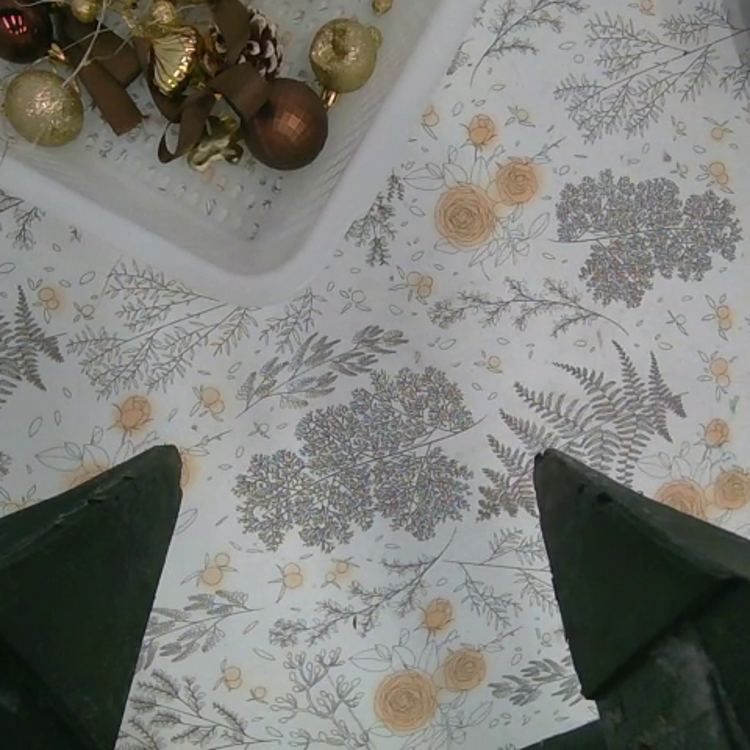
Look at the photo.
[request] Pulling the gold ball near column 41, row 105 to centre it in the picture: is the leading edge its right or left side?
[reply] Right.
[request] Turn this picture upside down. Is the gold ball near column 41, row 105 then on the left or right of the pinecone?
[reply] Right.
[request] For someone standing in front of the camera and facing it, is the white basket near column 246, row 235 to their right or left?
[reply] Right.
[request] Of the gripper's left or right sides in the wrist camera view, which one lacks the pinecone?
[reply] Right.
